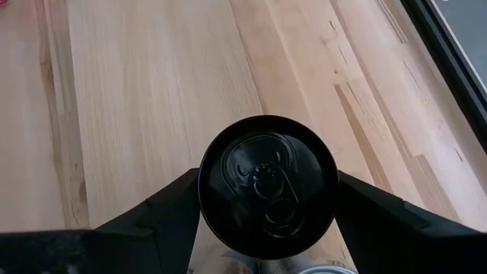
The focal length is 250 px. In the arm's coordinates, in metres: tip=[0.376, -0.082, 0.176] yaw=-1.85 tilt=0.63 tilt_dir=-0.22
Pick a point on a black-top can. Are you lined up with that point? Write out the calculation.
Black-top can: pixel (268, 185)
Where the gripper would land if lowered vertically: (271, 178)
Offset right in the picture: about -0.003 m
Offset up in the picture: about -0.004 m
Picture right, in the arm's axes = (cos(yaw), sin(yaw)) = (cos(-1.85), sin(-1.85)) = (-0.276, -0.961)
Picture up, in the arm's axes = (-sin(yaw), cos(yaw)) = (0.961, -0.276)
Move = offset right * picture right + offset up * picture up = -0.003 * (-0.276, -0.961) + (-0.004) * (0.961, -0.276) = (-0.003, 0.004) m
New position = tip + move = (0.376, -0.082) + (-0.003, 0.004) = (0.373, -0.078) m
Distance to move = sqrt((-0.003)^2 + 0.004^2) = 0.005 m
Lined up (within 0.02 m)? 0.005 < 0.02, so yes
